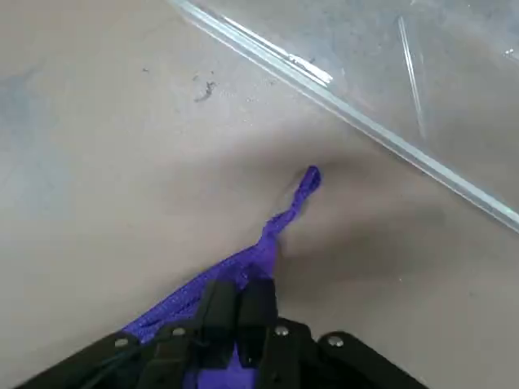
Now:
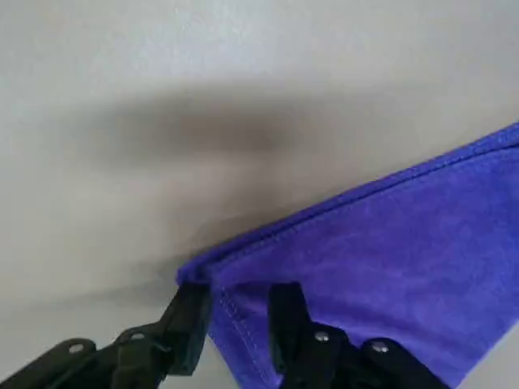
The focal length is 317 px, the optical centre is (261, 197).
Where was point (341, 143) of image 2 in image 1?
[50, 345]
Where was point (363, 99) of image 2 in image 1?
[55, 319]
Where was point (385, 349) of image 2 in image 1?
on the gripper
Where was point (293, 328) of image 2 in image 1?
on the gripper
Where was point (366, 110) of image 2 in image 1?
[59, 325]
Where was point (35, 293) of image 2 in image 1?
out of view
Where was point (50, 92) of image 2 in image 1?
out of view
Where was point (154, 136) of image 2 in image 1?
out of view
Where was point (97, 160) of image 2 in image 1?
out of view
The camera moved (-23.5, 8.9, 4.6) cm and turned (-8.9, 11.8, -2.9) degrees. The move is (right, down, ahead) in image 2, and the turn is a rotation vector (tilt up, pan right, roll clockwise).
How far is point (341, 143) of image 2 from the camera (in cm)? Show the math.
Same point in image 1: (50, 345)
Lens distortion: small
With the camera's turn undone = (50, 345) rotated by (8.9, -11.8, 2.9) degrees = (-50, 296)
Disparity in x = -50 - 341 = -391 px
Pixels from centre = -50 - 261 = -311 px
Depth = (focal length * move right - pixels from centre * move ahead) / disparity = (317 * (-23.5) - (-311) * 4.6) / (-391) = (-7449.5 - (-1430.6)) / (-391) = -6018.9 / (-391) = 15.4 cm
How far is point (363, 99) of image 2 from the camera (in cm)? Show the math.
Same point in image 1: (55, 319)
Lens distortion: small
With the camera's turn undone = (55, 319) rotated by (8.9, -11.8, 2.9) degrees = (-46, 268)
Disparity in x = -46 - 363 = -409 px
Pixels from centre = -46 - 261 = -307 px
Depth = (focal length * move right - pixels from centre * move ahead) / disparity = (317 * (-23.5) - (-307) * 4.6) / (-409) = (-7449.5 - (-1412.2)) / (-409) = -6037.3 / (-409) = 14.8 cm
